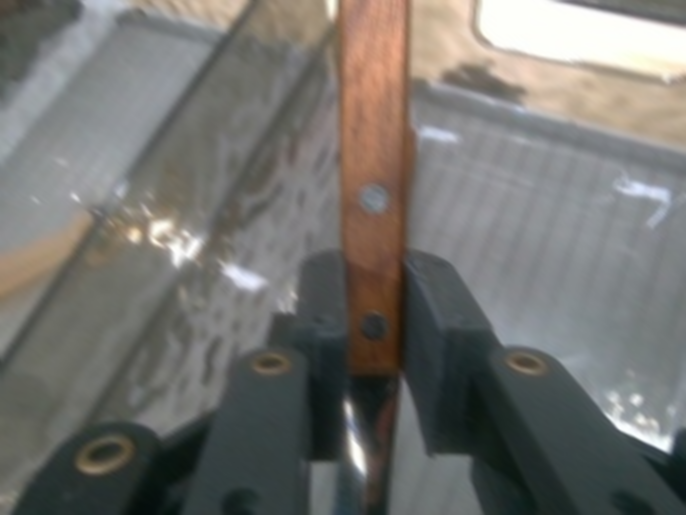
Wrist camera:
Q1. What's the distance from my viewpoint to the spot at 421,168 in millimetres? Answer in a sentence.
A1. The estimated depth of the spot at 421,168 from the camera is 218 millimeters.

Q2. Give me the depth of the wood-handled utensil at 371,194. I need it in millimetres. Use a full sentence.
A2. The camera's distance to the wood-handled utensil at 371,194 comes out to 81 millimeters.

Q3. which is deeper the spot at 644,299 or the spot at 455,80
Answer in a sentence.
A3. Of the spot at 644,299 and the spot at 455,80, the one sitting further away is the spot at 455,80.

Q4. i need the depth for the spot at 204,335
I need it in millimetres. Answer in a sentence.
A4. The spot at 204,335 has a depth from the camera of 197 millimeters.

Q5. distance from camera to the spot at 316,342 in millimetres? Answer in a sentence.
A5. The camera sees the spot at 316,342 at a depth of 70 millimeters.

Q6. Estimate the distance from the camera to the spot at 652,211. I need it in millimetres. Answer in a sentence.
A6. Along the camera's viewing axis, the spot at 652,211 is 197 millimeters out.

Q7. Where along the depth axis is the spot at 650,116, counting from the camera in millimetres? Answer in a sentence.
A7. From the viewpoint of this photo, the spot at 650,116 is 197 millimeters away.

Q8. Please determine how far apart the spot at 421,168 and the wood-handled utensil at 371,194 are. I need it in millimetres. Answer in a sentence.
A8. distance from the spot at 421,168 to the wood-handled utensil at 371,194 is roughly 144 millimeters

